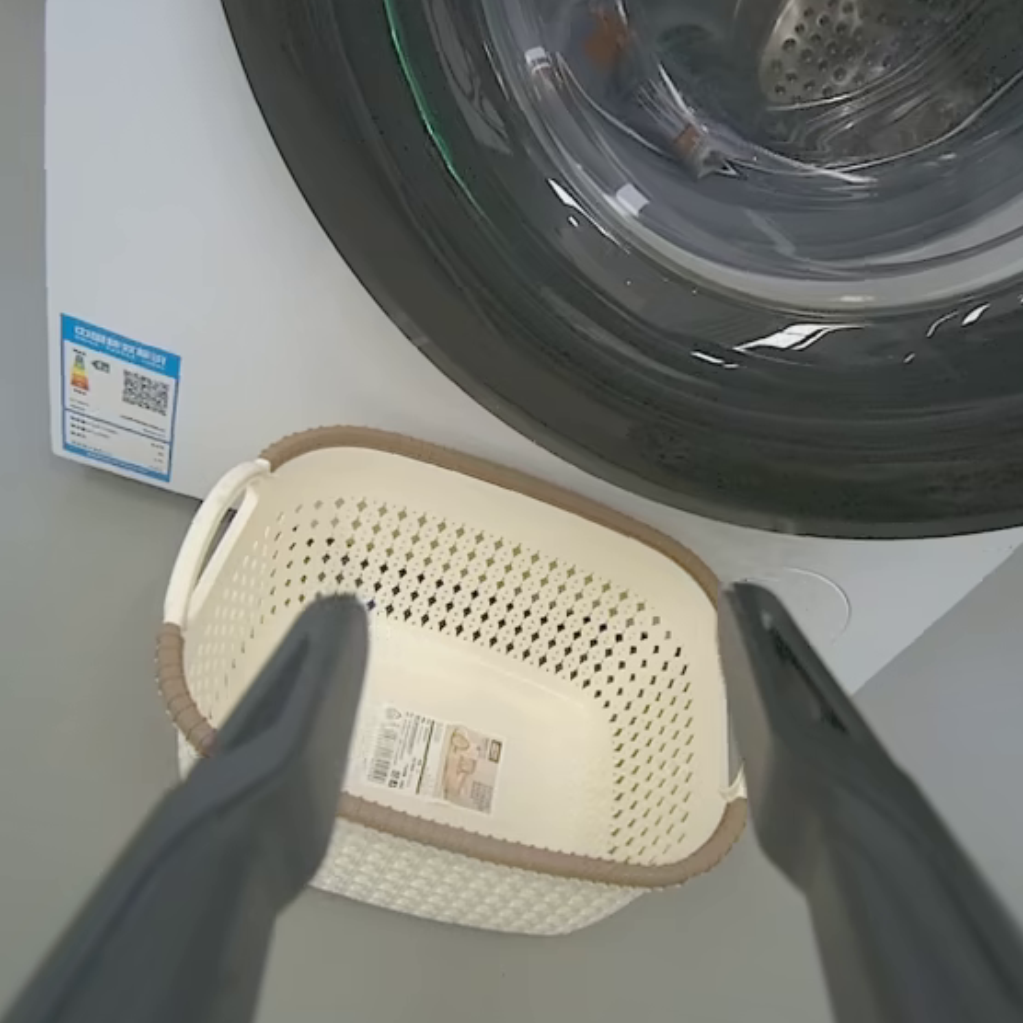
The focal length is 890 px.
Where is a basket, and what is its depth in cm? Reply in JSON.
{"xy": [541, 793], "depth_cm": 53.3}
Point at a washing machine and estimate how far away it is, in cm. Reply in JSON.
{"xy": [836, 177], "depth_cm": 40.6}
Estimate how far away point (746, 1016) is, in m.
0.48
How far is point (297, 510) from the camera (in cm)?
50.1
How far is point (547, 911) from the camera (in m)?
0.42
